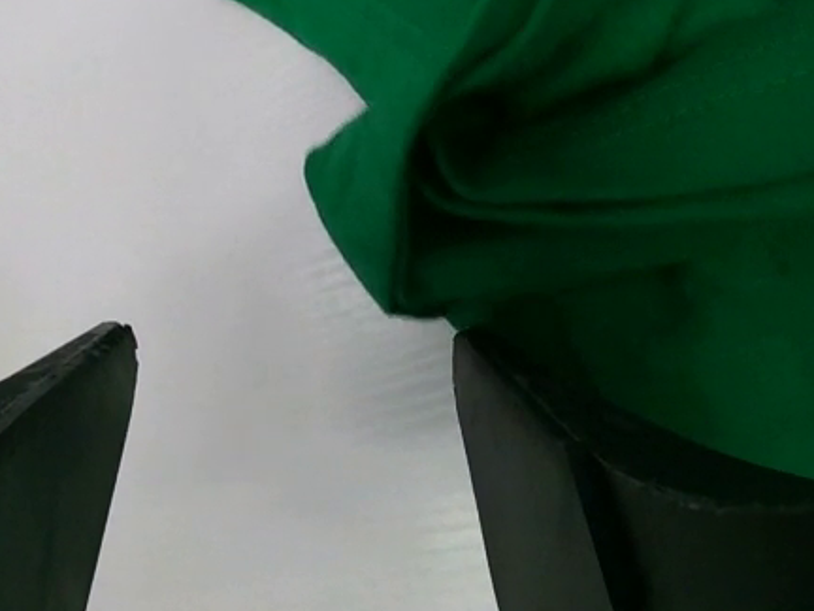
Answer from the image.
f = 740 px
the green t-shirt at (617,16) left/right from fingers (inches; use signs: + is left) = -2.2
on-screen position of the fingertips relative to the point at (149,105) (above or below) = below
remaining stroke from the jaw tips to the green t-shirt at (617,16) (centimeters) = 2.6
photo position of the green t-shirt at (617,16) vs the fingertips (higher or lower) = higher
